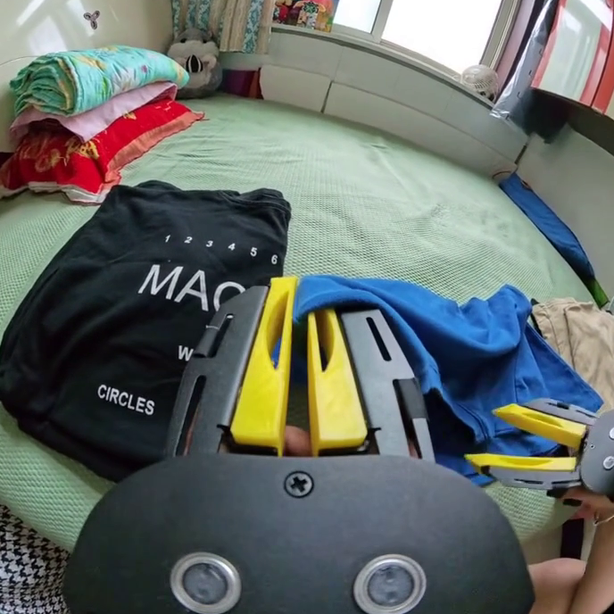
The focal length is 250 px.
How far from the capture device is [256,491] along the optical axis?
0.158 feet

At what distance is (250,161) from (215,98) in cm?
103.1

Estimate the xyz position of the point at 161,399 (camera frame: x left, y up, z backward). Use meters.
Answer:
(0.153, -0.099, -0.230)

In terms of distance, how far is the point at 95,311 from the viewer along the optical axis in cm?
23.1

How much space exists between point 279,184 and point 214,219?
11.91 inches

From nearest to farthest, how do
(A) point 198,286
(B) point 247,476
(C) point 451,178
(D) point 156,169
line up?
1. (B) point 247,476
2. (A) point 198,286
3. (D) point 156,169
4. (C) point 451,178

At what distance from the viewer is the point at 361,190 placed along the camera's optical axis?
0.674 m

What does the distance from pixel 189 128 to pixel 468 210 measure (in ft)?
3.804

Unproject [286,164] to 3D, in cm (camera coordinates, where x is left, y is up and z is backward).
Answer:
(6.0, 42.7, -68.3)

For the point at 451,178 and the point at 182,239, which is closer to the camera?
the point at 182,239

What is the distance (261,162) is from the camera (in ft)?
2.171

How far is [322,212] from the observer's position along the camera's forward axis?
0.543m

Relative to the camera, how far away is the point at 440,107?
3.917 feet

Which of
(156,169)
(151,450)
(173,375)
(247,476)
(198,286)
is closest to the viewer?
(247,476)

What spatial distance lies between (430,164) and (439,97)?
0.616m

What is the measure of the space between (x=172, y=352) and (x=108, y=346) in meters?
0.078

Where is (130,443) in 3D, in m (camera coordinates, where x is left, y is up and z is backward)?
(0.176, -0.139, -0.194)

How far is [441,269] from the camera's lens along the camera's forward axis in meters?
0.520

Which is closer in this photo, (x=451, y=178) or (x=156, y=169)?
(x=156, y=169)

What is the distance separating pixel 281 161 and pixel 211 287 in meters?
0.585

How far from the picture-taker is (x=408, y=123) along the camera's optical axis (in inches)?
51.78

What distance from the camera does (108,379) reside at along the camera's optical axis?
0.214 m
